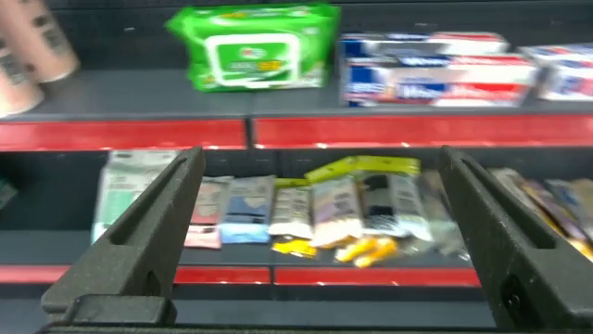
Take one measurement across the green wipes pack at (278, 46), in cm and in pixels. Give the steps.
Real size ≈ 18.8 cm
Edges: (189, 50), (332, 44)
Size in pixels = √((332 - 189)² + (50 - 44)²) = 143 px
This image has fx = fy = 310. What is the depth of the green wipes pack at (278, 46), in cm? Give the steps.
Depth = focal length × real size / size in pixels = 310 × 18.8 / 143 = 40.8 cm
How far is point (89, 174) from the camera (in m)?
0.902
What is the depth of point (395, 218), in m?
0.637
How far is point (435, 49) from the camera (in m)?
0.425
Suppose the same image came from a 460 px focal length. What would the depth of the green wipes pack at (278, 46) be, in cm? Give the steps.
Depth = focal length × real size / size in pixels = 460 × 18.8 / 143 = 60.5 cm
